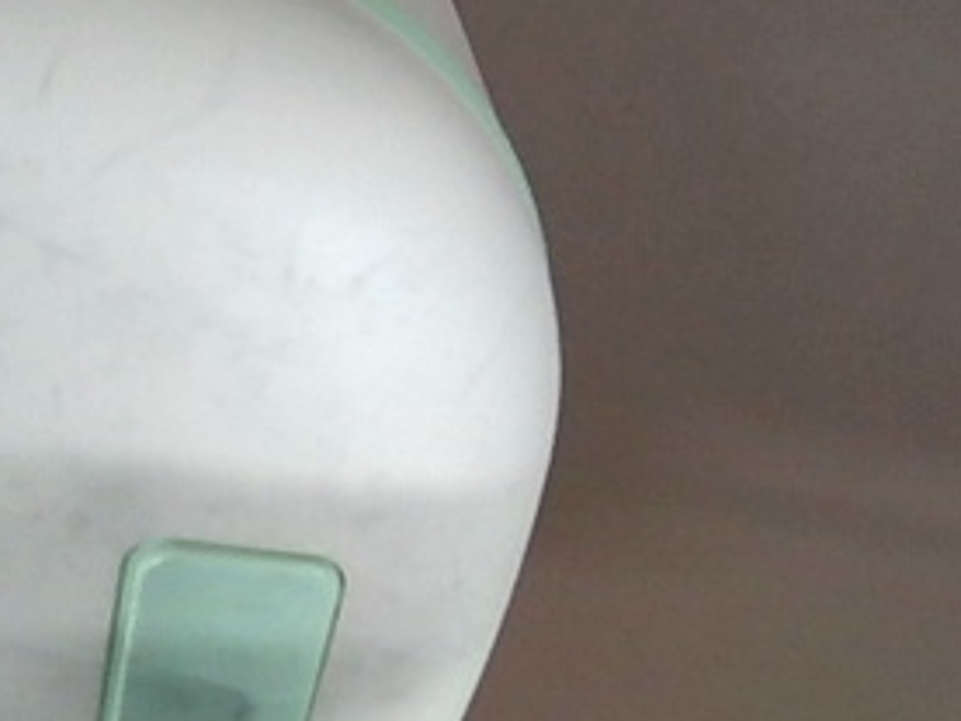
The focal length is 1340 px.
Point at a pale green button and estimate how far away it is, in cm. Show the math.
Location: (220, 646)
Endpoints: (110, 662), (313, 692)
Size in the image = sqrt((313 - 110)**2 + (692 - 662)**2) = 205 px
Physical size ~ 2.5 cm
Depth = focal length * physical size / size in the image = 1340 * 2.5 / 205 = 16.3 cm
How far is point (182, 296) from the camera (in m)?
0.138
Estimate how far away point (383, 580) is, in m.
0.158
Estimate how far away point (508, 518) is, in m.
0.162
